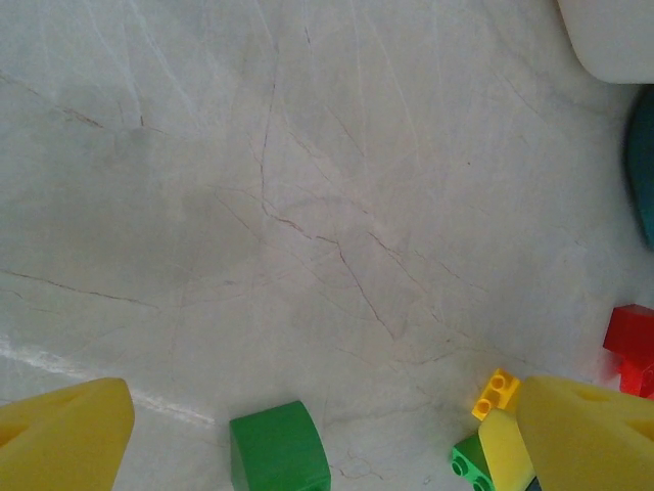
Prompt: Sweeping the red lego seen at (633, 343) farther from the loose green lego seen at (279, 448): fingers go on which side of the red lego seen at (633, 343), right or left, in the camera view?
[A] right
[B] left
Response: B

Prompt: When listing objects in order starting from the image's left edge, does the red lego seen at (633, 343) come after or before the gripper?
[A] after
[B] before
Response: A

